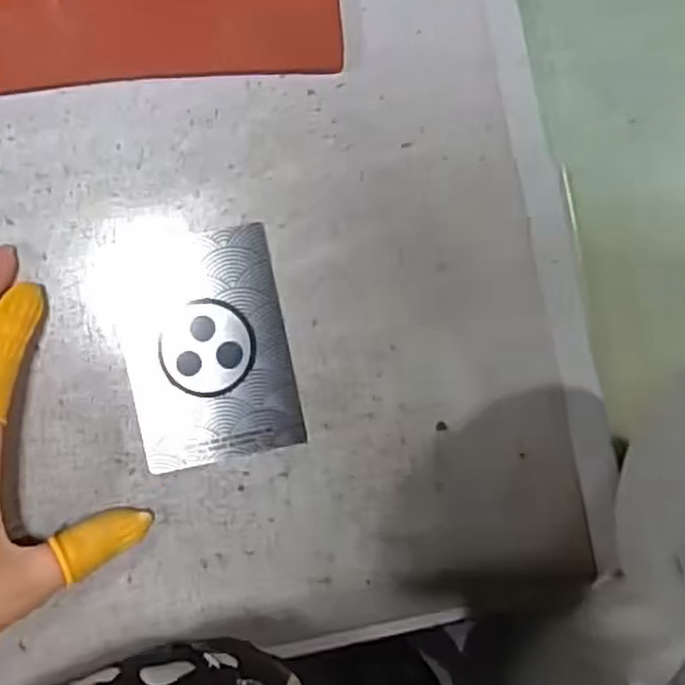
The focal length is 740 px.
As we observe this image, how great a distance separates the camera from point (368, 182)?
288mm

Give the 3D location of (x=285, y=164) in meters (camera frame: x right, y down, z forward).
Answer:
(-0.023, -0.070, 0.283)

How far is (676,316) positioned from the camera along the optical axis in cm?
32.3

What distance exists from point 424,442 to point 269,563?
0.076 meters

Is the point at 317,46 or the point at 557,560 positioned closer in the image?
the point at 317,46

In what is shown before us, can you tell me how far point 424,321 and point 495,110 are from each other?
0.284ft

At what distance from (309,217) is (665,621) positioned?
180 mm

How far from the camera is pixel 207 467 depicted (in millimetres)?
286

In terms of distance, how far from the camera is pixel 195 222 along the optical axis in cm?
27.6

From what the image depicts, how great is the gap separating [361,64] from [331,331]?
4.12 inches

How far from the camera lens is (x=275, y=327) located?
0.940 ft

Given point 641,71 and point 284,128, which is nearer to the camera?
point 284,128

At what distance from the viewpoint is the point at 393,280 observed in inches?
11.59

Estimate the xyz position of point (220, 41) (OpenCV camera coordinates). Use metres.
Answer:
(-0.047, -0.115, 0.268)

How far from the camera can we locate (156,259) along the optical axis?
27.5cm

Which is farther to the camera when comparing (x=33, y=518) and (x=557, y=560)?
(x=557, y=560)

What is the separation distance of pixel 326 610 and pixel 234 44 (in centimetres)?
22.0

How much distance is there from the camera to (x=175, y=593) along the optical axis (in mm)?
287

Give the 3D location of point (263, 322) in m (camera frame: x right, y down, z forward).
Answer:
(-0.032, -0.008, 0.285)

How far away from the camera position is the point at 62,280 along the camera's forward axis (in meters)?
0.270

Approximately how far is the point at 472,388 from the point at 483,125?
0.102 m
